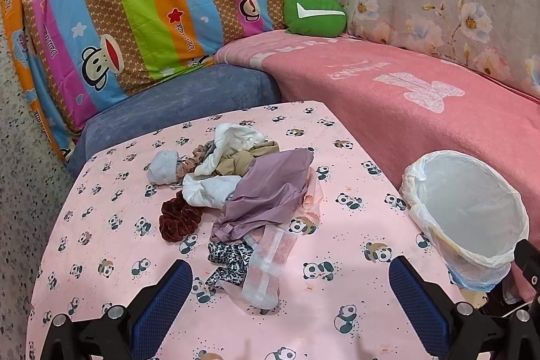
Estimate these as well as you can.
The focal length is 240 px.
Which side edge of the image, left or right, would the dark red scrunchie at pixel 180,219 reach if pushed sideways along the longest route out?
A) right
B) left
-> A
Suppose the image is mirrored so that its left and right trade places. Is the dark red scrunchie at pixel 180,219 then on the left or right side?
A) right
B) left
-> A
